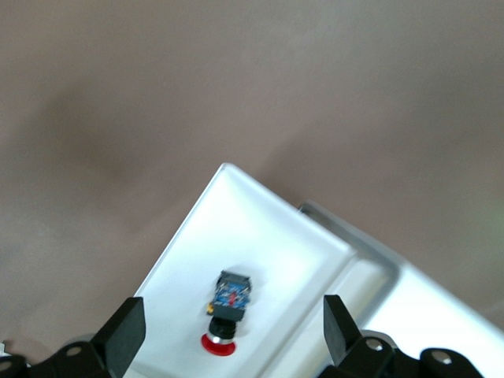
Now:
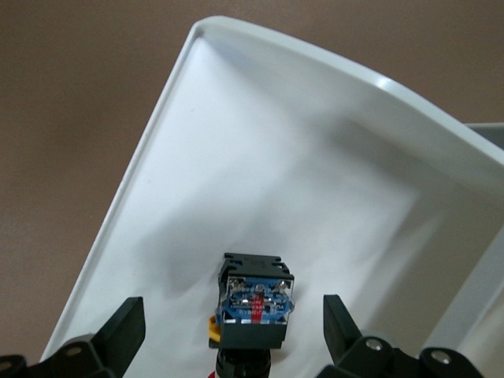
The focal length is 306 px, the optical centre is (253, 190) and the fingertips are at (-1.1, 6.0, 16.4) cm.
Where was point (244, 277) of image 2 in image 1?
[228, 281]
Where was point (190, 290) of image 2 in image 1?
[202, 287]
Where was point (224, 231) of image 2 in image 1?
[223, 261]
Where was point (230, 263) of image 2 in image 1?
[223, 275]
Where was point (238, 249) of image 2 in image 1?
[229, 270]
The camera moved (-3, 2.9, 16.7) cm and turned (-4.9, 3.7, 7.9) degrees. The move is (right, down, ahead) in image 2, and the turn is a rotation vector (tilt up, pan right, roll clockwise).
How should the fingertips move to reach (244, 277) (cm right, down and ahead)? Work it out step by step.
Match in image 1: (228, 281)
Lens distortion: small, but the parallax is too slight for a reliable depth
Estimated depth: about 15.2 cm
Right of the camera = (x - centre x) * depth / focal length = (244 - 253) * 15.2 / 306 = -0.4 cm
Down from the camera = (y - centre y) * depth / focal length = (277 - 190) * 15.2 / 306 = 4.3 cm
From the fingertips = (right, down, depth) - fingertips = (-0.4, 4.3, 15.2) - (-1.1, 6.0, 16.4) = (0.7, -1.7, -1.2) cm
Between the fingers? maybe
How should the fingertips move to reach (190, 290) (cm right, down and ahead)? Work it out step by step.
Match in image 1: (202, 287)
Lens distortion: small
With the camera's turn undone = (202, 287) rotated by (4.9, -3.7, -7.9) degrees = (195, 267)
Disparity in y = 267 - 290 = -23 px
Pixels from centre = 267 - 190 = 77 px
Depth = (focal length * move down - pixels from centre * move ahead) / disparity = (306 * 2.9 - 77 * 16.7) / (-23) = (887.4 - 1285.9) / (-23) = -398.5 / (-23) = 17.3 cm
Right of the camera = (x - centre x) * depth / focal length = (190 - 253) * 17.3 / 306 = -3.6 cm
Down from the camera = (y - centre y) * depth / focal length = (290 - 190) * 17.3 / 306 = 5.7 cm
From the fingertips = (right, down, depth) - fingertips = (-3.6, 5.7, 17.3) - (-1.1, 6.0, 16.4) = (-2.5, -0.3, 0.9) cm
Between the fingers? maybe
